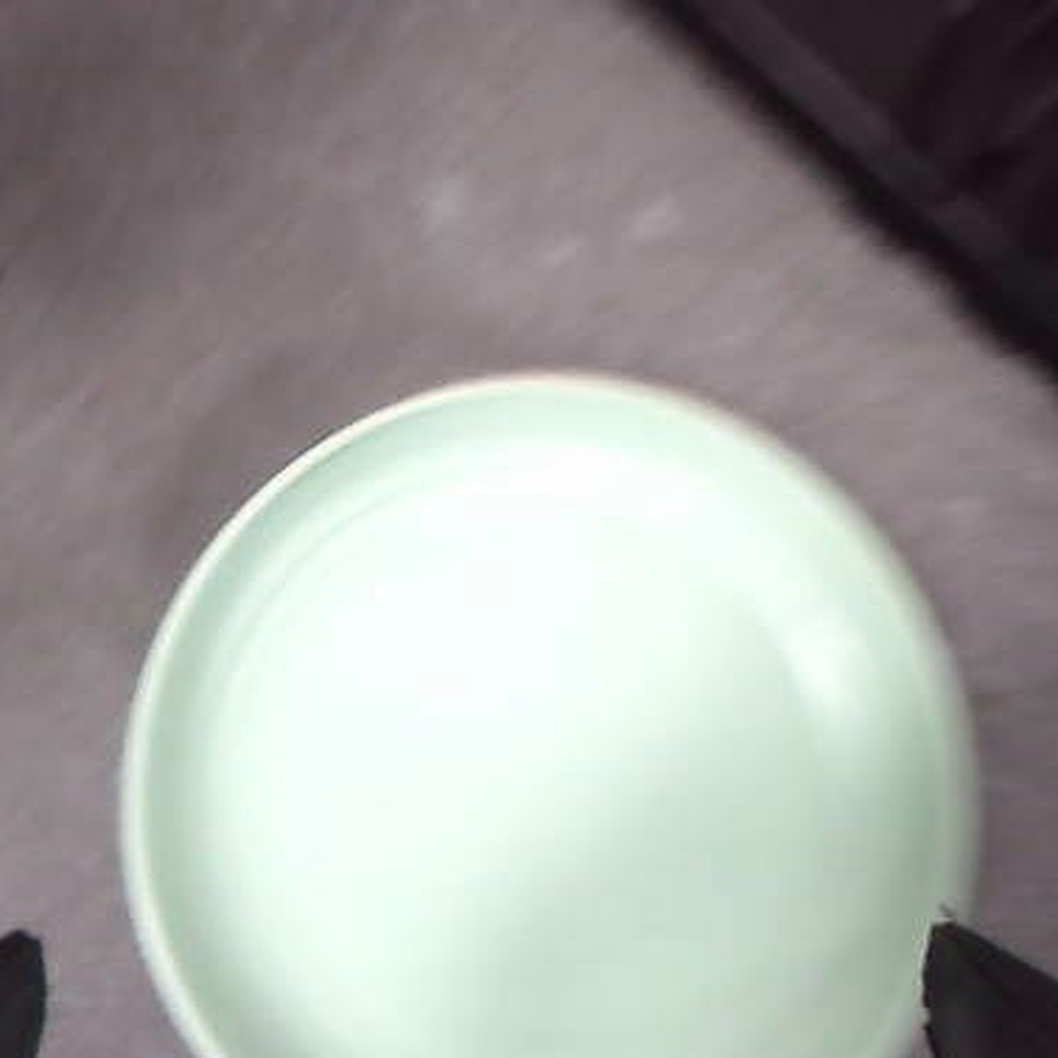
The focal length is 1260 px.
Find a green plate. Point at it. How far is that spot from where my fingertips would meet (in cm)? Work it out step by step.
Where the fingertips would meet: at (497, 971), depth ≈ 12.3 cm
Green plate: at (549, 776), depth ≈ 32.7 cm
Ahead = object depth − fingertip depth = 32.7 − 12.3 = 20.4 cm
Right of the fingertips ≈ 1.5 cm
Down from the fingertips ≈ -0.1 cm
Distance = √(ahead² + right² + down²) = √(20.4² + 1.5² + (-0.1)²) = 20.5 cm
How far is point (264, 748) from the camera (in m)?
0.32
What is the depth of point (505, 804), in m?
0.33
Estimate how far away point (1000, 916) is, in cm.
34.3
